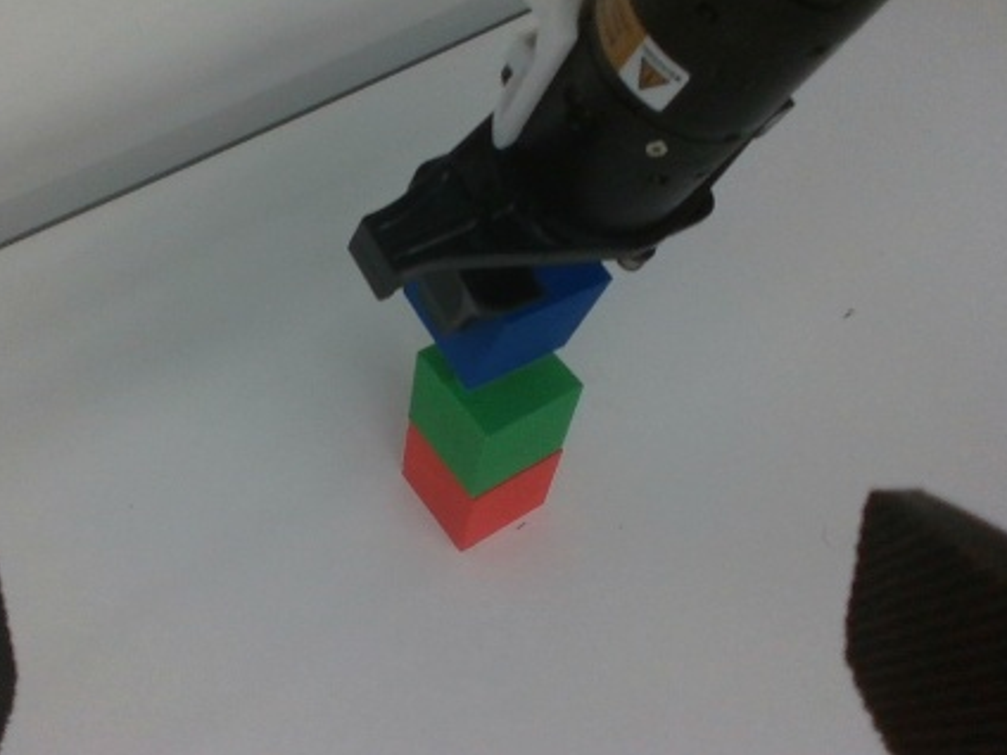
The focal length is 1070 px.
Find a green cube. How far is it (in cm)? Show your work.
Pixel: (492, 428)
Edges: (411, 418), (565, 428)
Apparent size = sqrt((565 - 411)^2 + (428 - 418)^2) = 154 px
Actual size: about 6.6 cm
Distance = focal length * actual size / apparent size = 1070 * 6.6 / 154 = 45.9 cm
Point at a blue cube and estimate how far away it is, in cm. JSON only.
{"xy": [509, 340], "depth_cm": 39.1}
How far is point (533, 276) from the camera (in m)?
0.378
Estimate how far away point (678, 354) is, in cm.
58.1
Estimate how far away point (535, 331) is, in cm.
39.5
